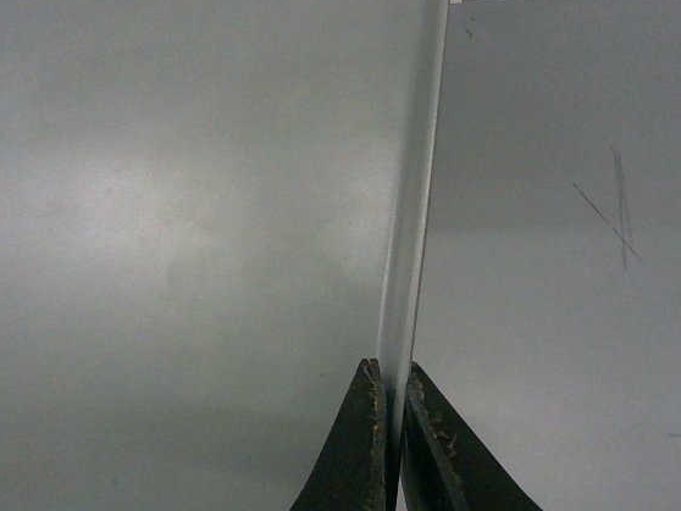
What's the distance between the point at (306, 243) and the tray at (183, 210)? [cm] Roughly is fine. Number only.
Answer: 4
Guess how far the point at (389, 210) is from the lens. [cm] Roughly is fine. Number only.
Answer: 11
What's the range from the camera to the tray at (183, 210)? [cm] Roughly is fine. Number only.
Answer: 13
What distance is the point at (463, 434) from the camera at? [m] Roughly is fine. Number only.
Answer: 0.08
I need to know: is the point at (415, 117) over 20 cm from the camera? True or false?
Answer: False
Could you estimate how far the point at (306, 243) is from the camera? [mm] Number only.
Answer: 117
